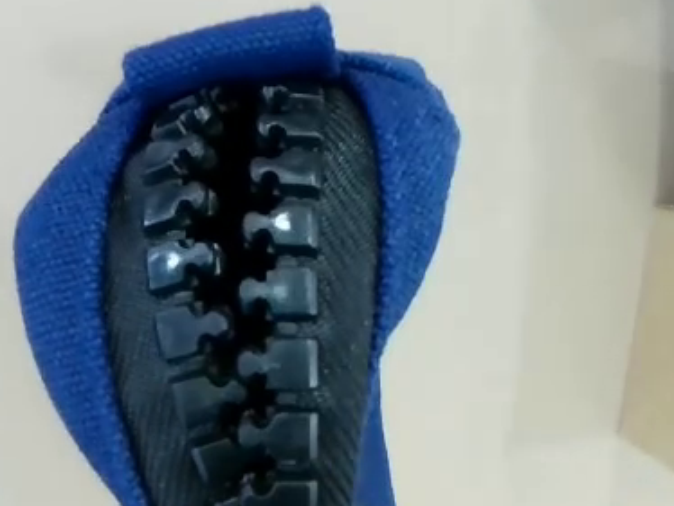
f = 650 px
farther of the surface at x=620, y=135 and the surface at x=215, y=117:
the surface at x=620, y=135
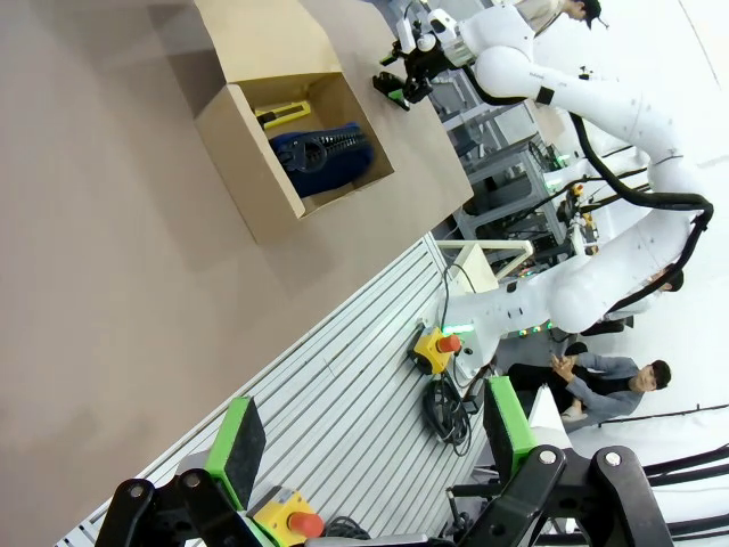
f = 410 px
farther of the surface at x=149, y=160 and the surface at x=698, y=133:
the surface at x=698, y=133
